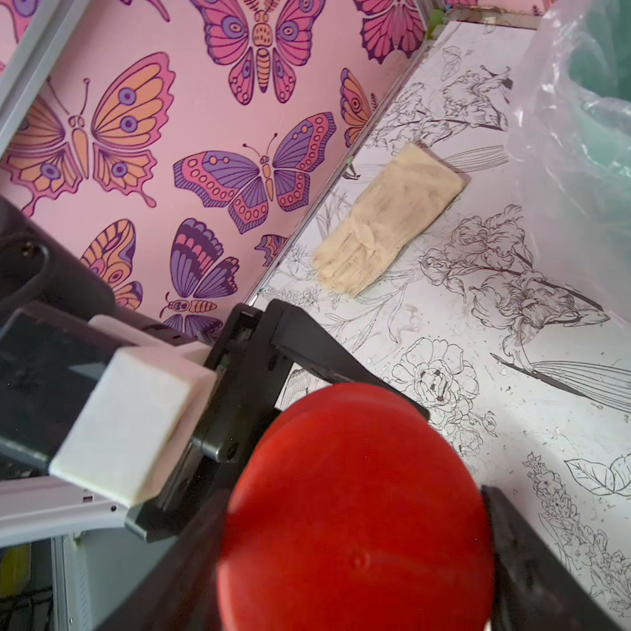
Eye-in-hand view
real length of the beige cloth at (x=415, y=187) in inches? 9.5
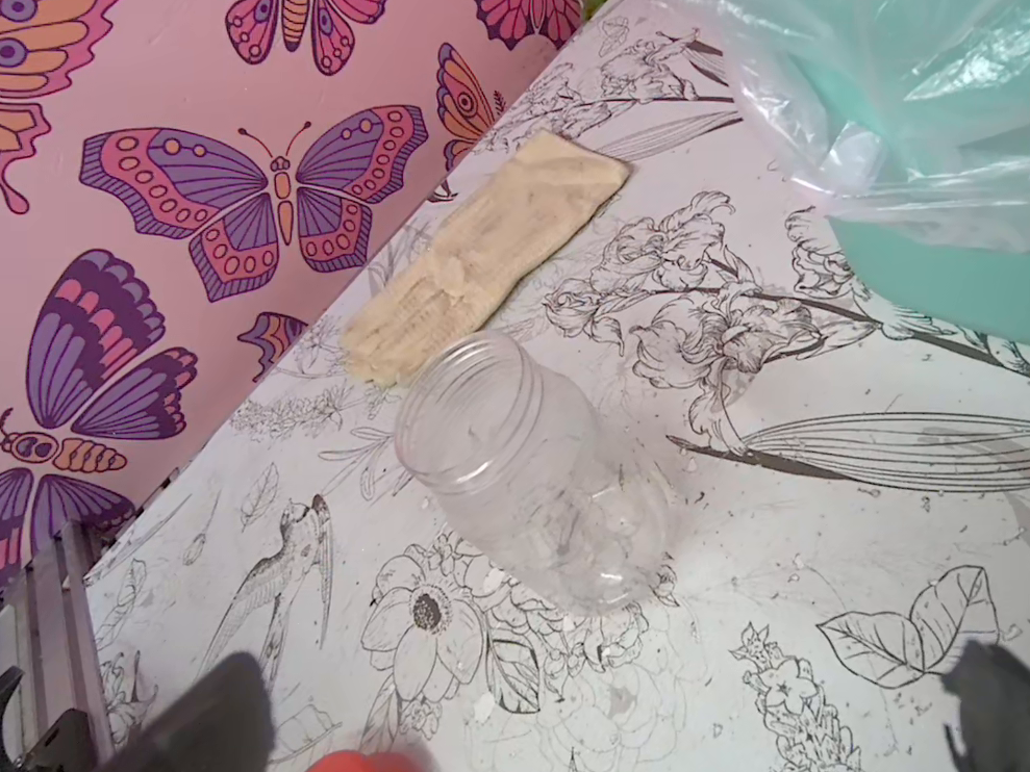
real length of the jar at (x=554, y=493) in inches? 5.5
